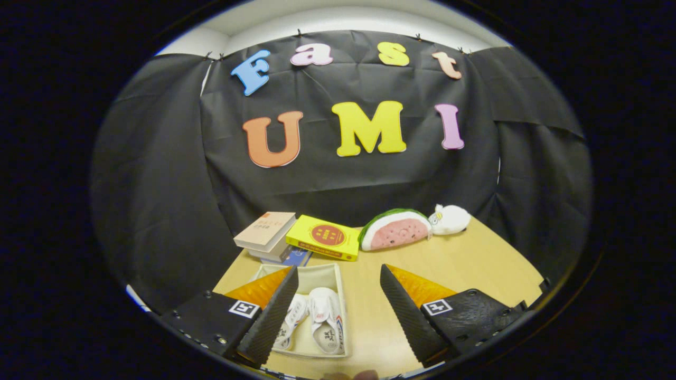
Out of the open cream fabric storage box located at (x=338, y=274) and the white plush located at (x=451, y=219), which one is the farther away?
the white plush
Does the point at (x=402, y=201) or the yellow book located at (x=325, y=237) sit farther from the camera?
the point at (x=402, y=201)
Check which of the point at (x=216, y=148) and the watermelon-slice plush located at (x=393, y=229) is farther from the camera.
the point at (x=216, y=148)
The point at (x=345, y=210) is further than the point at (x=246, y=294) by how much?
776 mm
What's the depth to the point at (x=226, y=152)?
762 mm
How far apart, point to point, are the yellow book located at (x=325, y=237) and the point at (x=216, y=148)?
845 mm
